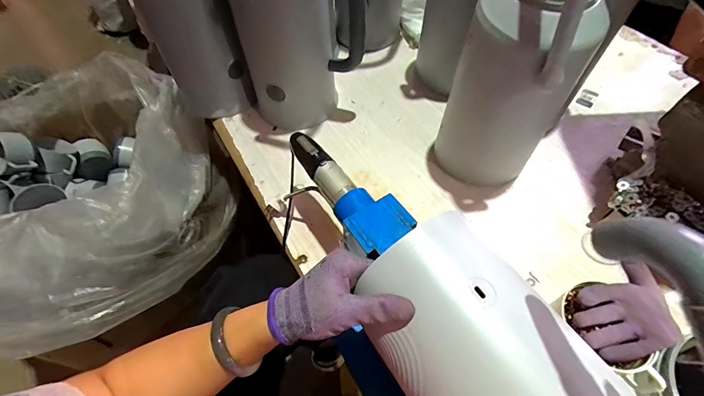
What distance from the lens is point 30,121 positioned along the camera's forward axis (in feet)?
2.972

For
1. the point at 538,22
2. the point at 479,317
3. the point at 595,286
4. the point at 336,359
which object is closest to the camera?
the point at 479,317

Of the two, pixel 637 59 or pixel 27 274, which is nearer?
pixel 27 274

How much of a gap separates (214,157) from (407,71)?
0.522 metres

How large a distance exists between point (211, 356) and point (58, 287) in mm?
458

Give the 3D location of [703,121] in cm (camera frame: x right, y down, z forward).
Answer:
(48.8, -10.6, 48.5)

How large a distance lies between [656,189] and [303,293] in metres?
0.545

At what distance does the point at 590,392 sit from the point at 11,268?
31.92 inches

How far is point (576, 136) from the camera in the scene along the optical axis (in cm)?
69.1

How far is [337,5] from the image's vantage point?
0.777 m

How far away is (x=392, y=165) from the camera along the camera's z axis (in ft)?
2.173

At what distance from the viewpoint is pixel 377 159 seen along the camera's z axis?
2.201 feet

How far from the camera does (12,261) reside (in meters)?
0.587

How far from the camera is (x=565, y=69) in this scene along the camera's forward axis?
39.8 cm

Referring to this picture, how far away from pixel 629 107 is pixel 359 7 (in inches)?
24.20

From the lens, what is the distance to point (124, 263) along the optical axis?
632 mm

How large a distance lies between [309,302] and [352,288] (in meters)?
0.040

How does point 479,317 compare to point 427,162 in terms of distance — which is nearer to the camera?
point 479,317

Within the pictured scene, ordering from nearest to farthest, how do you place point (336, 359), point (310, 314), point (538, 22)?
point (310, 314), point (538, 22), point (336, 359)

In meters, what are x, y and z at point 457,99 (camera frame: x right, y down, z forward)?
(0.167, -0.155, 0.551)

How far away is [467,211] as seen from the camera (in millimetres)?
608

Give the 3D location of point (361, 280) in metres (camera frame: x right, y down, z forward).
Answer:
(0.009, 0.074, 0.313)

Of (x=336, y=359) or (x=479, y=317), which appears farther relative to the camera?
(x=336, y=359)
